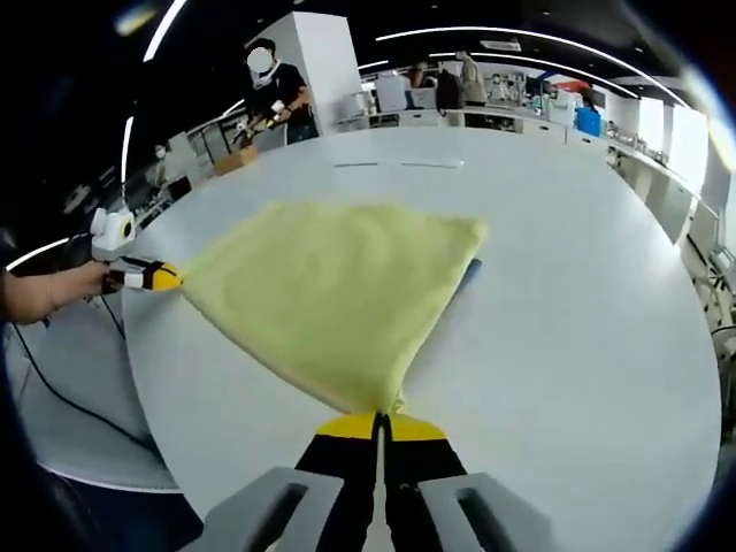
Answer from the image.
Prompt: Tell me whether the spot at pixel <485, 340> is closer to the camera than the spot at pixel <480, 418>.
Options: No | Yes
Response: No

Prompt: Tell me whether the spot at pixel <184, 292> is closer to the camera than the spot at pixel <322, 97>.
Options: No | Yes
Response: Yes

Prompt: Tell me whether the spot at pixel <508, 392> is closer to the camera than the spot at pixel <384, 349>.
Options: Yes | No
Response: Yes

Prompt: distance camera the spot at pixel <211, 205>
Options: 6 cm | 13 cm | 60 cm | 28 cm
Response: 60 cm

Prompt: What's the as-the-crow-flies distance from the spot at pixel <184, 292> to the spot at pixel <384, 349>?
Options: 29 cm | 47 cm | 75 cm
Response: 29 cm

